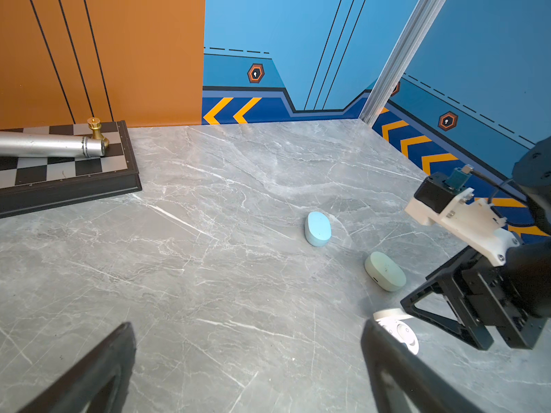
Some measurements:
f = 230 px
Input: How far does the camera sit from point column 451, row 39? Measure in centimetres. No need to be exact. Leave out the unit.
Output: 65
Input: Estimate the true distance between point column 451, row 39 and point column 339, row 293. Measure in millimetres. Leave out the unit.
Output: 696
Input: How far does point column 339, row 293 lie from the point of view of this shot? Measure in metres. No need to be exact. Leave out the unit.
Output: 0.36
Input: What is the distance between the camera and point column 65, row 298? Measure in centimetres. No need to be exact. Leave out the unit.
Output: 25
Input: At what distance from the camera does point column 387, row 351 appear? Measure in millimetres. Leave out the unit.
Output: 90
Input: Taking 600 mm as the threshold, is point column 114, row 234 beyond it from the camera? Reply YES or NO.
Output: NO
